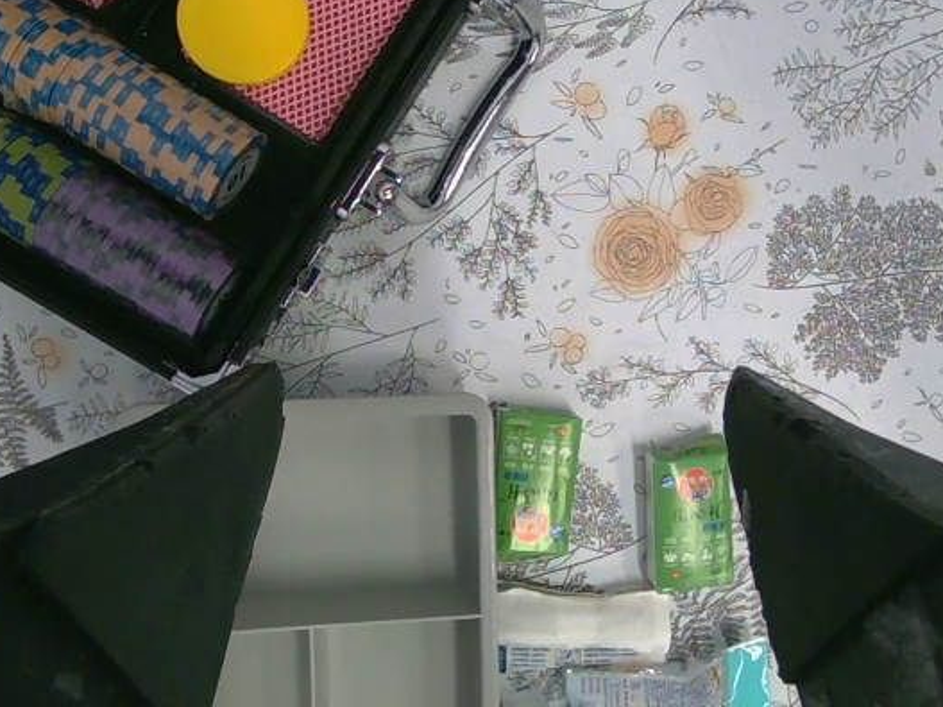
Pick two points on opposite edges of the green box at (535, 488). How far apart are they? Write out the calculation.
Real span ≈ 5.9 cm
Edges: (531, 557), (540, 412)
Apparent span = √((540 − 531)² + (557 − 412)²) = 145 px
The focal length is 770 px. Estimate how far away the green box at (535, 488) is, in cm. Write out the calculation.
Distance from the camera = focal length × real span ÷ apparent span = 770 × 5.9 ÷ 145 = 31.3 cm
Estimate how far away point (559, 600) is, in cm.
33.0
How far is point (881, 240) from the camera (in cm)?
35.4
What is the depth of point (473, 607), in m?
0.306
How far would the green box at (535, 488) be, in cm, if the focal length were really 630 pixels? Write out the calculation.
Distance from the camera = focal length × real span ÷ apparent span = 630 × 5.9 ÷ 145 = 25.6 cm
